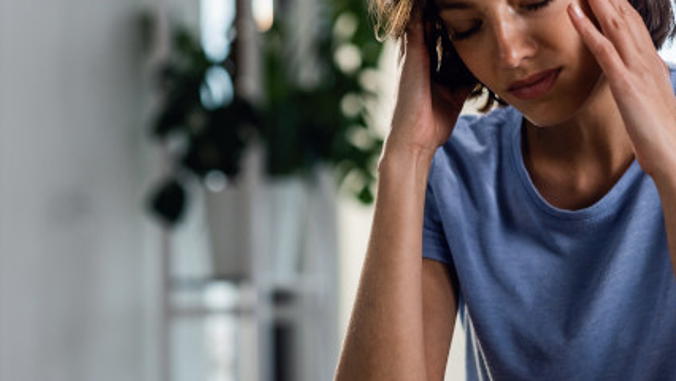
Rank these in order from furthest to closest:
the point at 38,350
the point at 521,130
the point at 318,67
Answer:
the point at 318,67
the point at 38,350
the point at 521,130

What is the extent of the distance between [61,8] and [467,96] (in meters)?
1.97

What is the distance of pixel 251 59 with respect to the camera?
3084mm

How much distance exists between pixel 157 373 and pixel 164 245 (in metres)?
0.46

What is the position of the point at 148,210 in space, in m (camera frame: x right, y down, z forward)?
(-0.54, 0.06, 3.10)

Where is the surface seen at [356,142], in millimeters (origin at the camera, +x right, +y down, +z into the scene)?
(58, -155, 3503)

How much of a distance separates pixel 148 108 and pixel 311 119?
515 millimetres

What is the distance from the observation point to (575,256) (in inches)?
44.3

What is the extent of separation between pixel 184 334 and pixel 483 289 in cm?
259

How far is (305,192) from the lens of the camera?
12.4ft

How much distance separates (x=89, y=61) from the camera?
304cm

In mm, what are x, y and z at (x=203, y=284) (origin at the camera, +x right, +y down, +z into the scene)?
(-399, 281, 3249)

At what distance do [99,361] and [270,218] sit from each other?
661 mm

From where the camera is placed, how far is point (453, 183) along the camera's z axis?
1219 mm

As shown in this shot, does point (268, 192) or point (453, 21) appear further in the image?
point (268, 192)

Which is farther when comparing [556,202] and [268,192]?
[268,192]

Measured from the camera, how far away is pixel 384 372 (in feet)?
3.57

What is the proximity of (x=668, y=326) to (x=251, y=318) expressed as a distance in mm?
2079

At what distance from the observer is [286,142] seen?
3.13m

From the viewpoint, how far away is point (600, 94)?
1145 mm

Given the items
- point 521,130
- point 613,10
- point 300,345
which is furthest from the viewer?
point 300,345

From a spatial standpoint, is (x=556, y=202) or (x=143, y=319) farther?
(x=143, y=319)

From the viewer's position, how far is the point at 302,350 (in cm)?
421
